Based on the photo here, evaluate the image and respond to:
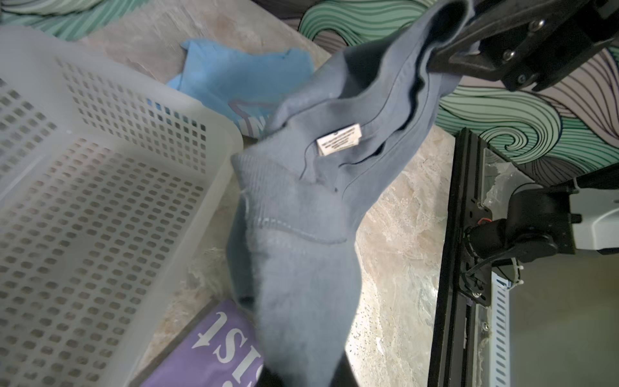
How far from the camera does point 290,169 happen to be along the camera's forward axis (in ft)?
0.365

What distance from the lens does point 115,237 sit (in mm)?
261

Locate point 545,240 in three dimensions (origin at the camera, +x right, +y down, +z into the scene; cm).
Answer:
(34.3, 6.2, 31.1)

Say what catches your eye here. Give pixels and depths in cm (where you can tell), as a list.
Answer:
- basket [214,156]: 27.3 cm
- grey cloth [301,251]

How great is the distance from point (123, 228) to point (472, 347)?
1.734ft

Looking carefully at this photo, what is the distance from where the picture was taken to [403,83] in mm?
151

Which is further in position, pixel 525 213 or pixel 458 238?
pixel 458 238

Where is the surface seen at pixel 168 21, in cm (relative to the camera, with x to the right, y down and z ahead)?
(-26.9, -31.4, 42.0)

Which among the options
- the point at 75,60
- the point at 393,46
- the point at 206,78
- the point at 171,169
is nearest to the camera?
the point at 393,46

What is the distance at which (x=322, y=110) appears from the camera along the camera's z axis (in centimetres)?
12.9

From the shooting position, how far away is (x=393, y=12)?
48.5 centimetres

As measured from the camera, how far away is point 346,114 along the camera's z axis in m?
0.136

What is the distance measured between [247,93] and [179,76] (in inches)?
4.44

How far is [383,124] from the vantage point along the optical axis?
0.155 m

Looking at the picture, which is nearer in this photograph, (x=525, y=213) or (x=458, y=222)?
(x=525, y=213)

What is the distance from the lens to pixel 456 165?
52.2cm

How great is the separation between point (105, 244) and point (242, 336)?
193 mm

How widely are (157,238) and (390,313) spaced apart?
34.0 centimetres
